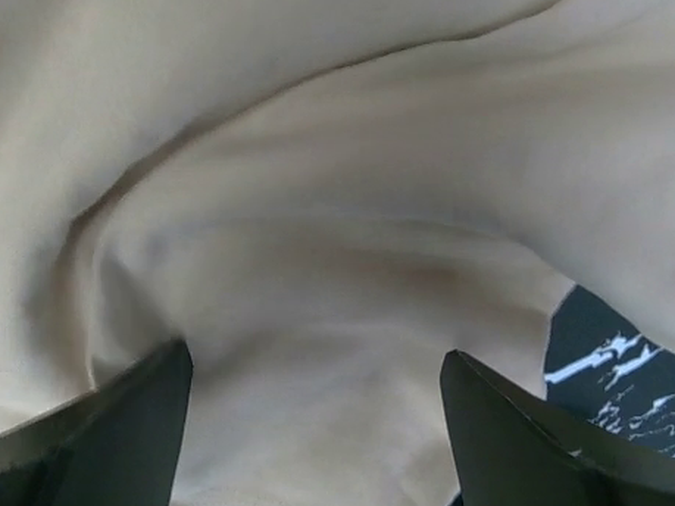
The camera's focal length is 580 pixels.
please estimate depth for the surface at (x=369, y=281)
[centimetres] 14.9 cm
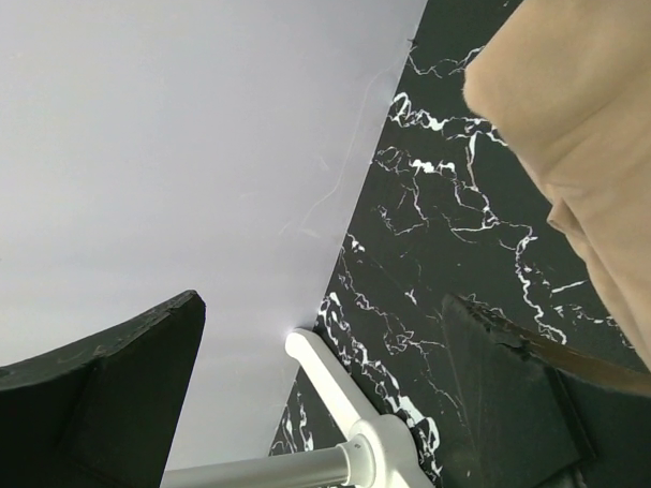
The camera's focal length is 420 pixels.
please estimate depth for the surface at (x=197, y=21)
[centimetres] 30.8 cm
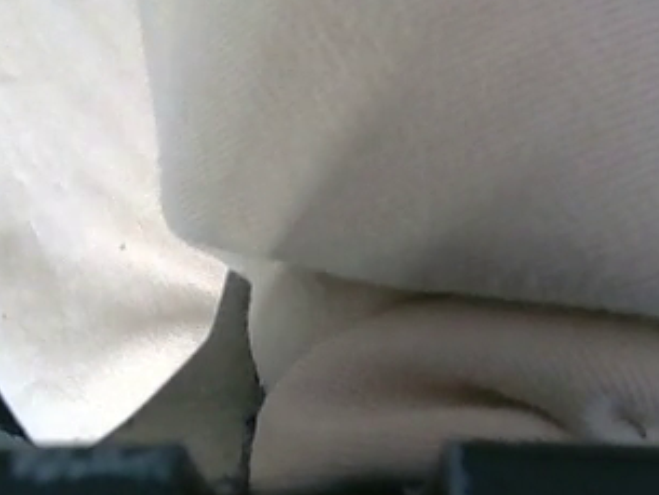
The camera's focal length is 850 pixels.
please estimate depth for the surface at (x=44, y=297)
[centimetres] 23.6 cm
